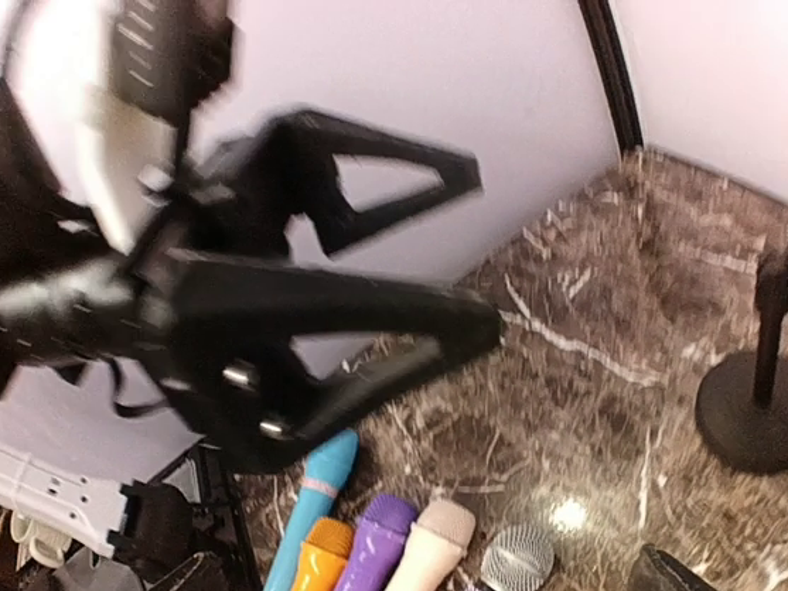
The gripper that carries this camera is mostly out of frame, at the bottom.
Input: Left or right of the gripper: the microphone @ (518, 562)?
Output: right
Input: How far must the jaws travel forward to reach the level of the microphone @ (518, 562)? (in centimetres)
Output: 15.8
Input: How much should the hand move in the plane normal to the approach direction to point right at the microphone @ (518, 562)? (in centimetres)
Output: 6.4 to the right / 19.3 down
